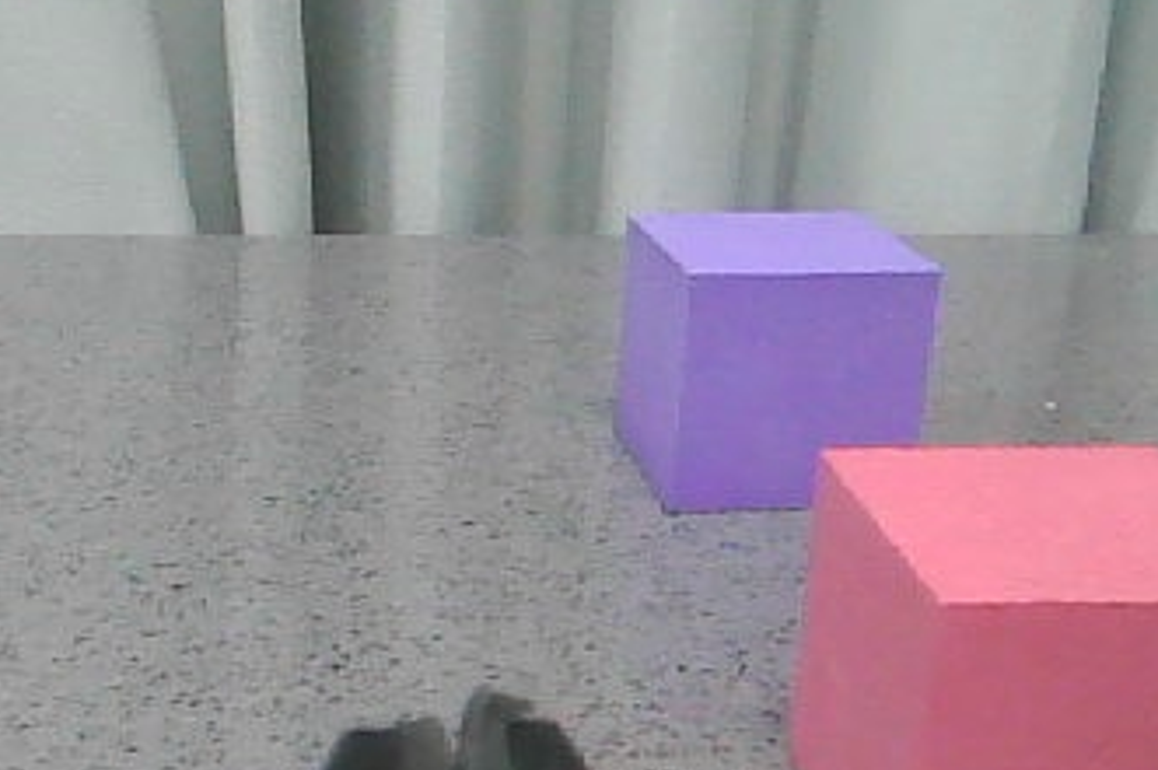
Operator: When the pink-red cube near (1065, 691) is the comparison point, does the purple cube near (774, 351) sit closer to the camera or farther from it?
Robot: farther
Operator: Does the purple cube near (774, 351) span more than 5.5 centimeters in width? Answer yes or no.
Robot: Yes.
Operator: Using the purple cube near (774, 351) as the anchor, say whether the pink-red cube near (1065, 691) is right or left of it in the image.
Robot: right
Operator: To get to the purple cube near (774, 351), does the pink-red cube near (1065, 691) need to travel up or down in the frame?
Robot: up
